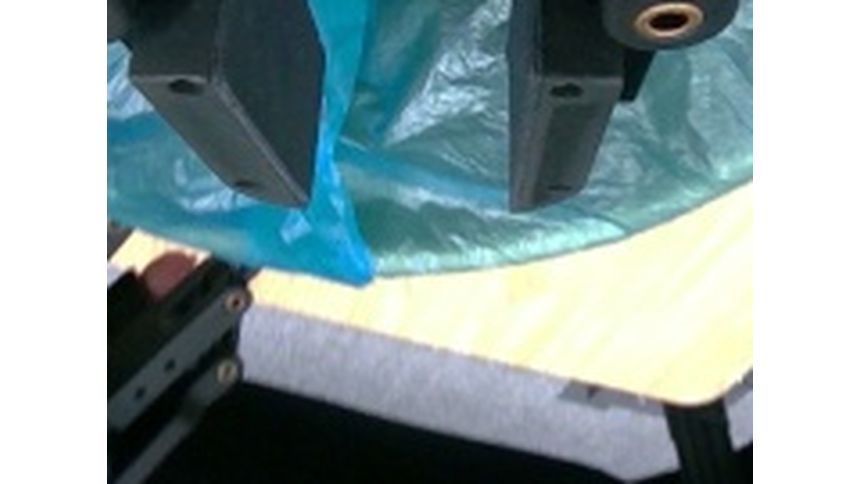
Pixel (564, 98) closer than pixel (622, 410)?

Yep.

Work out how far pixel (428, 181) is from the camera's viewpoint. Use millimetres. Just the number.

160

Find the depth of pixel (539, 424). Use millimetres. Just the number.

1704

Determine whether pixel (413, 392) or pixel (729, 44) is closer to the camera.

pixel (729, 44)

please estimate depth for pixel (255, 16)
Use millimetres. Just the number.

83

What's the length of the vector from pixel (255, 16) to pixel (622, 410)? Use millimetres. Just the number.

1677

